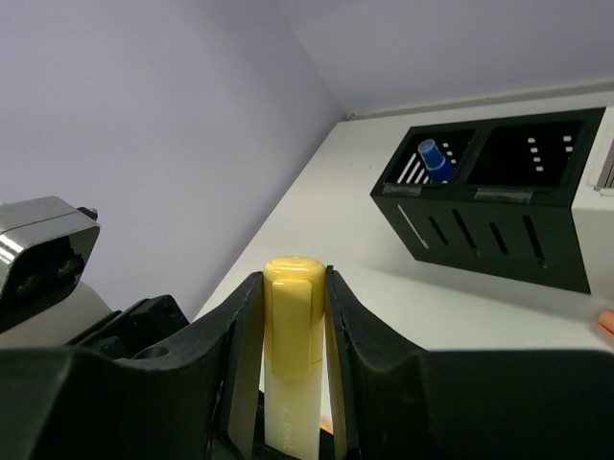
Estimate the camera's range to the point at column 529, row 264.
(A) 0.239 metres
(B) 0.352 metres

(B)

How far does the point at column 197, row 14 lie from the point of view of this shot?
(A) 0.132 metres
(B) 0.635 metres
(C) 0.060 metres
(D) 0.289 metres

(B)

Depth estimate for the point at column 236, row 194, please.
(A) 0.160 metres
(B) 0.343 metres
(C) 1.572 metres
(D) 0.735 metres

(D)

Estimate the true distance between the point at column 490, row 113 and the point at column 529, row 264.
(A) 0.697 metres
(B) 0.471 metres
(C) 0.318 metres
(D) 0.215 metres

(C)

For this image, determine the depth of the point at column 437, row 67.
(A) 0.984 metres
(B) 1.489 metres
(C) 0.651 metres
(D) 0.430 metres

(C)

